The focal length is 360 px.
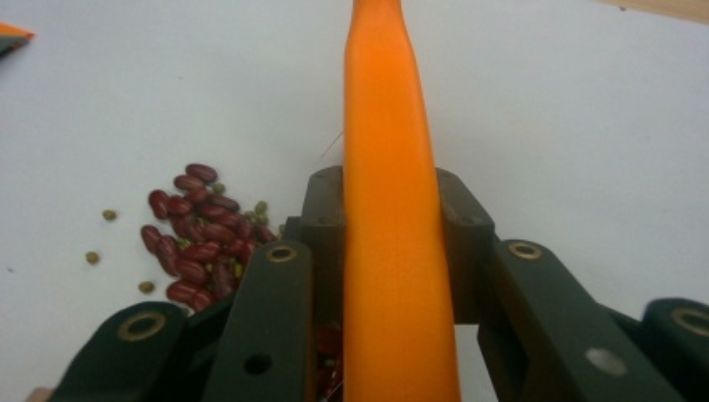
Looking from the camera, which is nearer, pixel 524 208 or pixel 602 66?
pixel 524 208

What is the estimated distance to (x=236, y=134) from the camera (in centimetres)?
18.2

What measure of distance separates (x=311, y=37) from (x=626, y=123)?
0.18 m

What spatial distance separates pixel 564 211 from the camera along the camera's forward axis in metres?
0.16

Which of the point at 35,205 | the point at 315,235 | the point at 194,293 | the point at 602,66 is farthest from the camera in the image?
the point at 602,66

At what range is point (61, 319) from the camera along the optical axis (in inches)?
5.33

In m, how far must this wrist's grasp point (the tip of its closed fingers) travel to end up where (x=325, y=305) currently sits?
0.04

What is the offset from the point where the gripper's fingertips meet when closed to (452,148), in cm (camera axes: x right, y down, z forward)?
(4.0, -3.3, 6.9)

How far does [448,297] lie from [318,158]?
11.7 cm

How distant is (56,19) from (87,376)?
270 mm

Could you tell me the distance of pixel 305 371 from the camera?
4.5 centimetres

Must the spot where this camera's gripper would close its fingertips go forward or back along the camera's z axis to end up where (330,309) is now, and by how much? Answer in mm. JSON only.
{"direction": "back", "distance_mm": 36}

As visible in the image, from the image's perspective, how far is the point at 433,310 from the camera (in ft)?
0.23

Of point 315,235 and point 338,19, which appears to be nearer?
point 315,235

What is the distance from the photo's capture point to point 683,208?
0.17m

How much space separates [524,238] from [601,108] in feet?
0.33

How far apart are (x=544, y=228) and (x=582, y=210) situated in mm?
23

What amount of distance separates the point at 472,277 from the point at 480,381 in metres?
0.07

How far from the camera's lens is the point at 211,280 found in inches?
5.57

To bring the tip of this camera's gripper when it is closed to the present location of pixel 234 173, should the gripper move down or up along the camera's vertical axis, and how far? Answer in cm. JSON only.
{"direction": "up", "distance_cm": 1.9}

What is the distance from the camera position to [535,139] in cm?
18.5

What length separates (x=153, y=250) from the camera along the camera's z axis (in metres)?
0.15

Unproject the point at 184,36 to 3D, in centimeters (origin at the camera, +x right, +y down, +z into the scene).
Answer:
(-10.3, -10.0, 22.1)

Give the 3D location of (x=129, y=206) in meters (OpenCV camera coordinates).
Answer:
(-0.099, 0.003, 0.160)

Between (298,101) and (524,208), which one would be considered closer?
(524,208)

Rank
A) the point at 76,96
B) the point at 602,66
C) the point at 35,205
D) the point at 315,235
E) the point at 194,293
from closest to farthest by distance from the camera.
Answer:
the point at 315,235
the point at 194,293
the point at 35,205
the point at 76,96
the point at 602,66

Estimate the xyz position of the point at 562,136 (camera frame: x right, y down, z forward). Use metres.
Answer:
(0.108, -0.033, 0.186)
